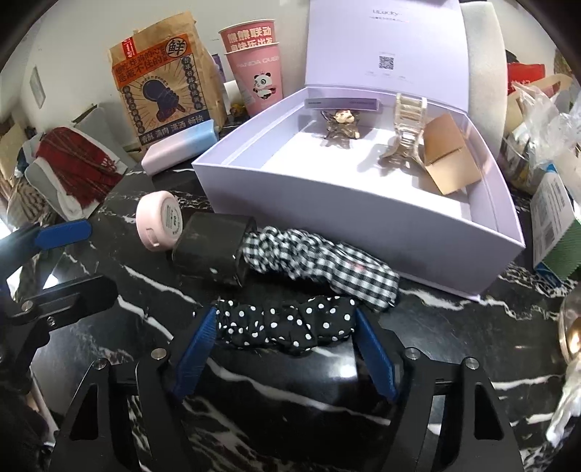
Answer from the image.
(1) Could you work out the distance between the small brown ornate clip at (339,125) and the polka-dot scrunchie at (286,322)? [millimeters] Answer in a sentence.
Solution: The vector from the small brown ornate clip at (339,125) to the polka-dot scrunchie at (286,322) has a length of 216 millimeters.
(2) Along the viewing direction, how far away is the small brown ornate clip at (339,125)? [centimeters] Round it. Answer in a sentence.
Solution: The estimated depth of the small brown ornate clip at (339,125) from the camera is 22 centimeters.
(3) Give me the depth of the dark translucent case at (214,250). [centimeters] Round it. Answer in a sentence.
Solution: The camera sees the dark translucent case at (214,250) at a depth of 12 centimeters.
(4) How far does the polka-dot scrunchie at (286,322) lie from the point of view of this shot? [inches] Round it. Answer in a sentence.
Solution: The distance from the camera to the polka-dot scrunchie at (286,322) is 4 inches.
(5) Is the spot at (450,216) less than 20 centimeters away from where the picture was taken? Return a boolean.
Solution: True
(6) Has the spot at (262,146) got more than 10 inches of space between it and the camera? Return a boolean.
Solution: False
